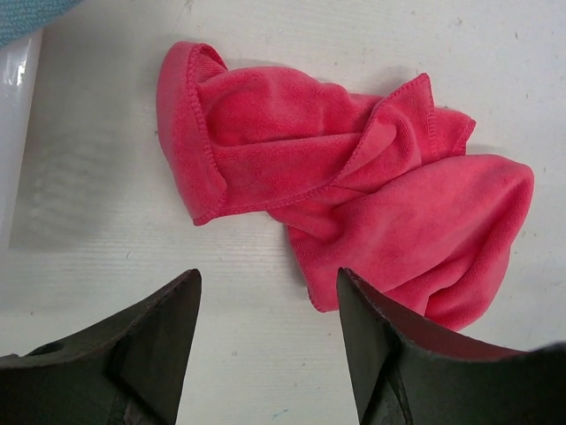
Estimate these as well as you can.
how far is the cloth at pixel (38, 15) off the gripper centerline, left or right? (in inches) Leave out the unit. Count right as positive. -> -3.1
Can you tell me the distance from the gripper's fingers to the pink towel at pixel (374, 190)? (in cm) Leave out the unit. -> 14.6
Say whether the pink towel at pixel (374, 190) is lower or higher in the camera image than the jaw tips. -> higher
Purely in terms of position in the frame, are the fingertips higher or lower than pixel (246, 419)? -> higher
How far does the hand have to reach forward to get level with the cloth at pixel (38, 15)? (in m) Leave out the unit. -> 0.052
